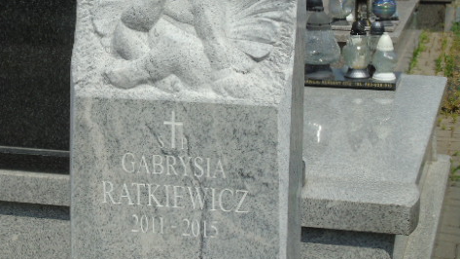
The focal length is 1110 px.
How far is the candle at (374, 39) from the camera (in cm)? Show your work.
Edges: (376, 19), (371, 60)
Physical size ≈ 19.8 cm
Apparent size = √((376 - 371)² + (60 - 19)²) = 41 px
Depth = focal length · physical size / apparent size = 1110 · 19.8 / 41 = 536.0 cm
